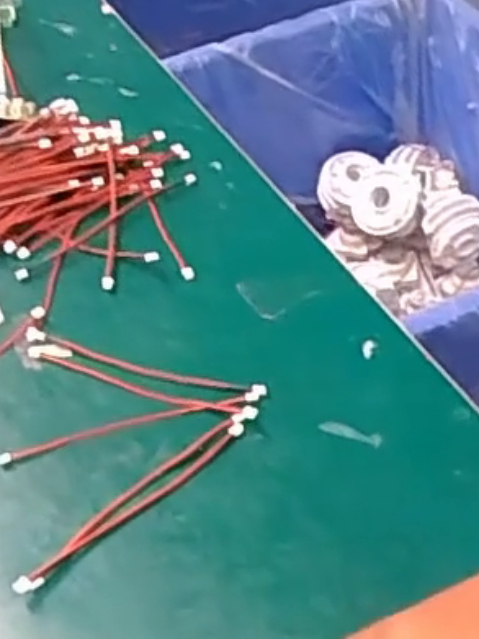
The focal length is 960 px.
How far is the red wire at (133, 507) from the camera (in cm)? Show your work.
Opposite edges: (14, 591), (257, 411)
Physical span ≈ 11.5 cm
Apparent span = sqrt((257 - 14)^2 + (591 - 411)^2) = 302 px
Distance = focal length * physical span / apparent span = 960 * 11.5 / 302 = 36.6 cm
